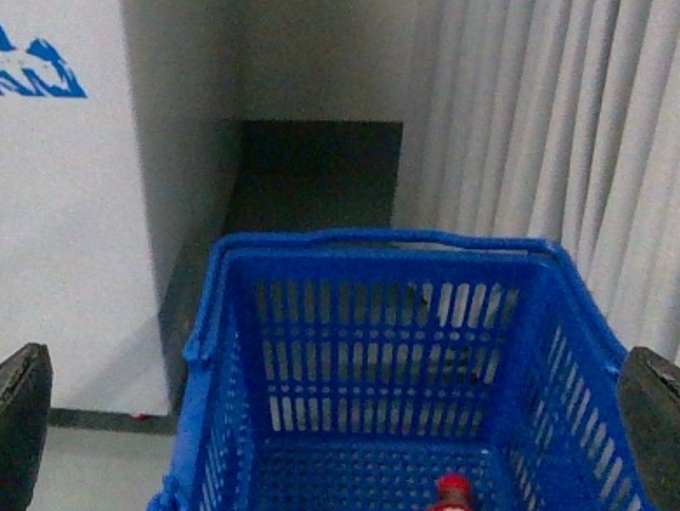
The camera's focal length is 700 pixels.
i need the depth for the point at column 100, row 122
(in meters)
0.507 m.
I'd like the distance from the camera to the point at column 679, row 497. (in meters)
0.093 m.
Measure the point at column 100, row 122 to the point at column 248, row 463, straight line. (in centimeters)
35.7 cm.
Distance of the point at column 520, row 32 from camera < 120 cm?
Yes.
